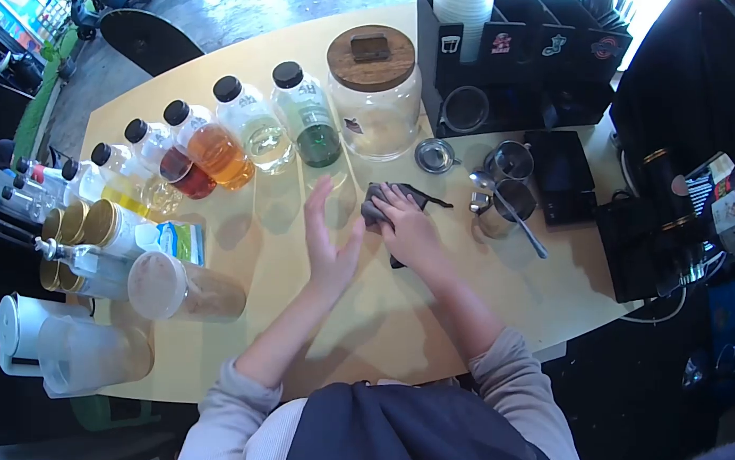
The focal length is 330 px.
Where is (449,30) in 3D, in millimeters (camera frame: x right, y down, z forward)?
(125, -282, 394)

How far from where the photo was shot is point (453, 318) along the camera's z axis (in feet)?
1.51

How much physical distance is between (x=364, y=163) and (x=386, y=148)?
0.05m

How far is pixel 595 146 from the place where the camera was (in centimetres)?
55.4

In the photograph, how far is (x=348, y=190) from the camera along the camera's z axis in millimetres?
587

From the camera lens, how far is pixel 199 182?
1.899ft

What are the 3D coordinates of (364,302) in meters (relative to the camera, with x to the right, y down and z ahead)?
(-0.005, 0.119, 0.531)

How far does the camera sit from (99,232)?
0.42 m

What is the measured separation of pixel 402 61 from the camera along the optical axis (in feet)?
1.32

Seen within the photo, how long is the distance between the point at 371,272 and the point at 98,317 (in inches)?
25.22

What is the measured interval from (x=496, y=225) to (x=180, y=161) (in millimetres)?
592

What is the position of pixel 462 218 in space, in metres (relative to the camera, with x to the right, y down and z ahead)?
(0.167, -0.020, 0.558)

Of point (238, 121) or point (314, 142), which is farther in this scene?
point (314, 142)

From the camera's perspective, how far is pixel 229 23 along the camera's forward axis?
2639mm

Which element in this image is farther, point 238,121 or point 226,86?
point 238,121

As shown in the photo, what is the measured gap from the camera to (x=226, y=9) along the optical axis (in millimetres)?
2731

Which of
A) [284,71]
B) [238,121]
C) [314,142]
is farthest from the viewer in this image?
[314,142]

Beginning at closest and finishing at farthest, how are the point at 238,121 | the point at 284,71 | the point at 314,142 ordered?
the point at 284,71, the point at 238,121, the point at 314,142

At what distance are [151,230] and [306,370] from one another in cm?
37.8

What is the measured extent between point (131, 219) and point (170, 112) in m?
0.23

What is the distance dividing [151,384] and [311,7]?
10.401 ft

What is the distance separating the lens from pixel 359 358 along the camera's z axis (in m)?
0.50
